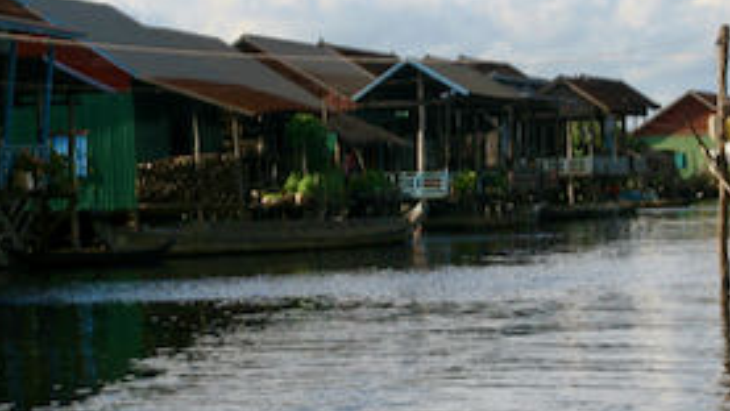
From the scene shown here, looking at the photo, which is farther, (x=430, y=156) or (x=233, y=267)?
(x=430, y=156)

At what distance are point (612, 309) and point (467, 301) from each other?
308cm

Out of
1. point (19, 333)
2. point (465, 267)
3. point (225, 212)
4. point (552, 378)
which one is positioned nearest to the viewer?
point (552, 378)

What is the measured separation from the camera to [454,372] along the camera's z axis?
1746 centimetres

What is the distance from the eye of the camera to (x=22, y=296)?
29.0 meters

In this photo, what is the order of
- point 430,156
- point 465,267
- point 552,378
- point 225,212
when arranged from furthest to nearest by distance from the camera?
point 430,156
point 225,212
point 465,267
point 552,378

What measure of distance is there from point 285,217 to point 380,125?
13.4 m

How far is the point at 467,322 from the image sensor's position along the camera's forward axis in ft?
75.9

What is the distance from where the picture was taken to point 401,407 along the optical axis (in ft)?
49.2

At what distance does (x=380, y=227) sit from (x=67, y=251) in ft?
38.5

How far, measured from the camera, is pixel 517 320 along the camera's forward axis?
23.5m

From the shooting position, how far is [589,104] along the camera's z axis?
73209mm

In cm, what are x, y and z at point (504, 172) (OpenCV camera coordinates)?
(517, -122, 6217)

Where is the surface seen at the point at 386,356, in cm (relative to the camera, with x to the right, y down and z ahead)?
(24, 171, 1904)

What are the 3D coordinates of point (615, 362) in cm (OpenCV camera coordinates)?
(267, 167, 1796)

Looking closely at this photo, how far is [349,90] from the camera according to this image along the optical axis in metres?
57.0

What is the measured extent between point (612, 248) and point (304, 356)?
80.1 ft

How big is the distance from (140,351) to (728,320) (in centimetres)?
774

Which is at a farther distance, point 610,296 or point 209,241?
point 209,241

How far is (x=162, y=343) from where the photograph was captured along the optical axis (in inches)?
827

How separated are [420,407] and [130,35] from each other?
37.3m

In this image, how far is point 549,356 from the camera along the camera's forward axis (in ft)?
61.4

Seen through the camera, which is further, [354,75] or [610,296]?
[354,75]
